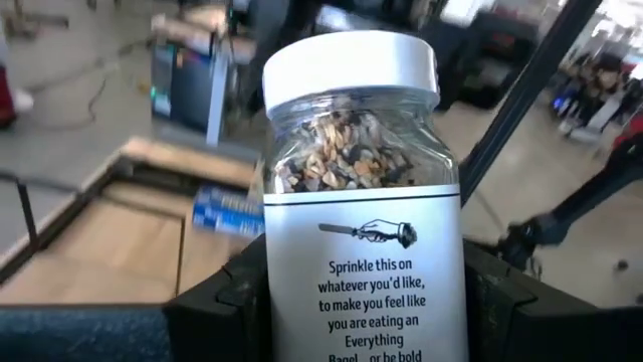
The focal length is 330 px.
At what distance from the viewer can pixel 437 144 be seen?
0.07m

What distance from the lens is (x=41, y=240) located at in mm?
514

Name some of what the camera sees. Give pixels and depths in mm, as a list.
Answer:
- white-capped seasoning jar [359, 191]: 65 mm

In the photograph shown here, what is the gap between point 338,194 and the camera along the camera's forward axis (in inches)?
2.56

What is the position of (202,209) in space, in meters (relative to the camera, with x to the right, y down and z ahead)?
(-0.238, 0.051, 0.639)

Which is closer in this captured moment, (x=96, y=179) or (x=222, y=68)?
(x=96, y=179)

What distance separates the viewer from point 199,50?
2.02 metres

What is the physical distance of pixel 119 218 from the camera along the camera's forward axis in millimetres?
615

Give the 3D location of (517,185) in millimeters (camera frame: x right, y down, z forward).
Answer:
(1985, 18, 3301)

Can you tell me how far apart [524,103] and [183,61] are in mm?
2266

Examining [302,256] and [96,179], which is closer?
[302,256]

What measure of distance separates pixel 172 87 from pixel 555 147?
5.05m

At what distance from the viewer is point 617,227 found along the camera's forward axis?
3.25m

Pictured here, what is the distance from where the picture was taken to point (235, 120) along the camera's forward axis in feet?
9.20

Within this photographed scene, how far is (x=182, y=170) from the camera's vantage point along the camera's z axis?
2.516ft

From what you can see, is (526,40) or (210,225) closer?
(526,40)

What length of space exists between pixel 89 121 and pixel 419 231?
9.454 ft

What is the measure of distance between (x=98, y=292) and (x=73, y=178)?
1799mm
